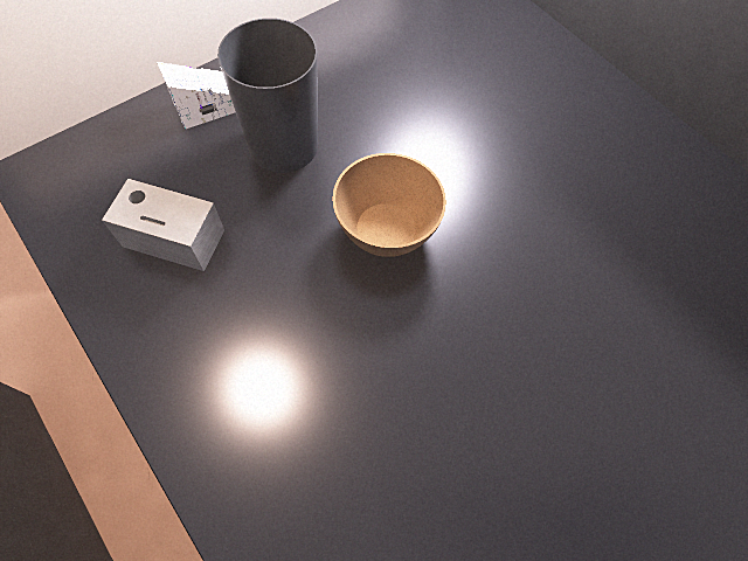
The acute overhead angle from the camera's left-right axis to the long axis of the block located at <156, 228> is 17°.
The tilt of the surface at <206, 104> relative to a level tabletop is 90°.
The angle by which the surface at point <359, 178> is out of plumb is 18°.
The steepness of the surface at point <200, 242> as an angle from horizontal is 89°.
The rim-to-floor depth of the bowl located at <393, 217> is 8.3cm.
